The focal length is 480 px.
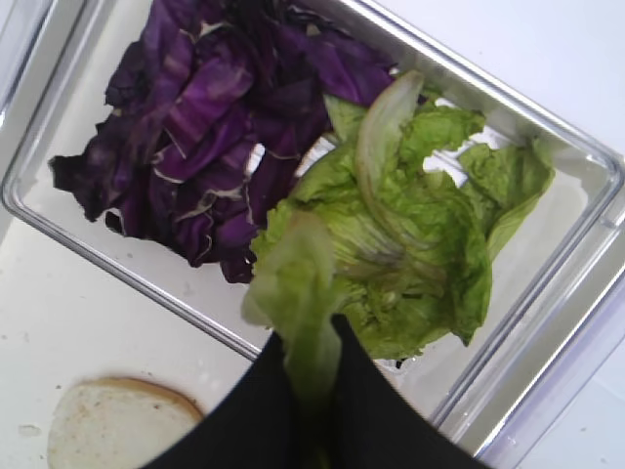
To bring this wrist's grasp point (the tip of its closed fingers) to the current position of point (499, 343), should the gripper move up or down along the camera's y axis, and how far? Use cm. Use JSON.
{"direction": "down", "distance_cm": 2.5}

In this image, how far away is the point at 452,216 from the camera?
20.0 cm

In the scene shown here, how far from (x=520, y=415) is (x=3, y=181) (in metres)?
0.270

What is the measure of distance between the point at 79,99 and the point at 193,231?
0.081 meters

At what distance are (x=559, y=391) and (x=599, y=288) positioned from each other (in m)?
0.061

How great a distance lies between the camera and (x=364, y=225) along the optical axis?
21.0cm

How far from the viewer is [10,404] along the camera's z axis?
0.257m

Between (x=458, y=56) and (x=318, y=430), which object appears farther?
(x=458, y=56)

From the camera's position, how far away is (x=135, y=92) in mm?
200

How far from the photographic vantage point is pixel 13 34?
0.641 ft

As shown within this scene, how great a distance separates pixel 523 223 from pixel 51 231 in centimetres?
22.6

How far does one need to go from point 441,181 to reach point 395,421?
0.473 feet

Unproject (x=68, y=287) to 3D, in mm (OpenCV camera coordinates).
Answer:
(-124, 34, 243)

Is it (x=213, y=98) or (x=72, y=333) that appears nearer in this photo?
(x=213, y=98)

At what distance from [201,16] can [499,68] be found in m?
0.127

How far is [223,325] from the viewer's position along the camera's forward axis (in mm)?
238

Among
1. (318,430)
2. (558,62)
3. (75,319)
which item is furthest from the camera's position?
(75,319)

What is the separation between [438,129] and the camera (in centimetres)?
19.9

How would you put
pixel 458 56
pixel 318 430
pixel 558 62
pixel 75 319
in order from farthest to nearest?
pixel 75 319 → pixel 558 62 → pixel 458 56 → pixel 318 430

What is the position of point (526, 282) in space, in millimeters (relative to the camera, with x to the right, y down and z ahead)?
(97, 29, 221)

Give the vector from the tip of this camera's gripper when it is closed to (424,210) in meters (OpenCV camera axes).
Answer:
(0.047, -0.037, 0.084)

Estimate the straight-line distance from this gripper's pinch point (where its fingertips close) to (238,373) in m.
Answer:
0.136

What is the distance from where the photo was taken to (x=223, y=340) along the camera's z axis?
24.0 cm

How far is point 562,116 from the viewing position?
20.7cm

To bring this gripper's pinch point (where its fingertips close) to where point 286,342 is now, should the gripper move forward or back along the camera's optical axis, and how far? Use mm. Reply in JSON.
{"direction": "back", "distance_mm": 20}

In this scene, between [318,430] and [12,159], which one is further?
[12,159]

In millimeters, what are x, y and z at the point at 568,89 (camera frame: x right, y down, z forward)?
(108, -56, 205)
